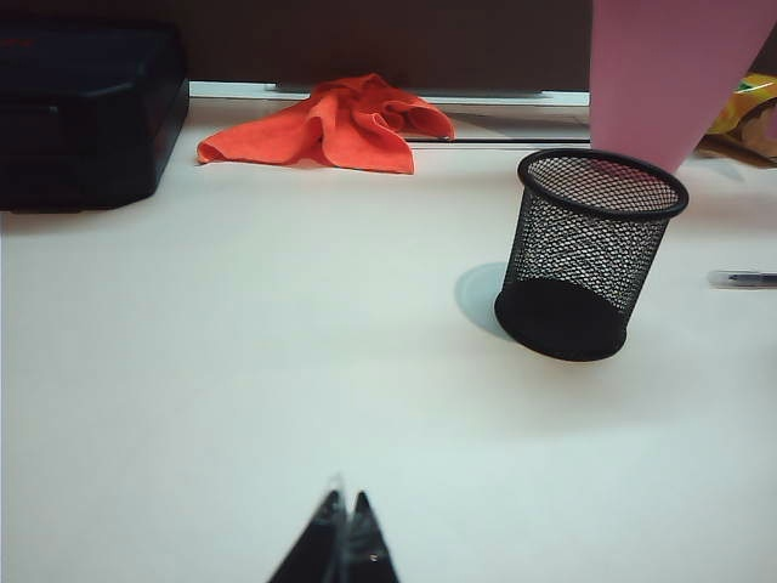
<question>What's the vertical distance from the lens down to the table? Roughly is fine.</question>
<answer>214 mm</answer>
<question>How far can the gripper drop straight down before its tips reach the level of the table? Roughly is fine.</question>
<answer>128 mm</answer>
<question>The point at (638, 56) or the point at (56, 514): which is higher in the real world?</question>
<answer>the point at (638, 56)</answer>
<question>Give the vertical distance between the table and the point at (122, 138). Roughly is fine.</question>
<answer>54 mm</answer>
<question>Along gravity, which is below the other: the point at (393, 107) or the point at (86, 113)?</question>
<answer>the point at (393, 107)</answer>
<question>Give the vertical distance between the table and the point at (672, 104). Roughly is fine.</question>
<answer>76 mm</answer>
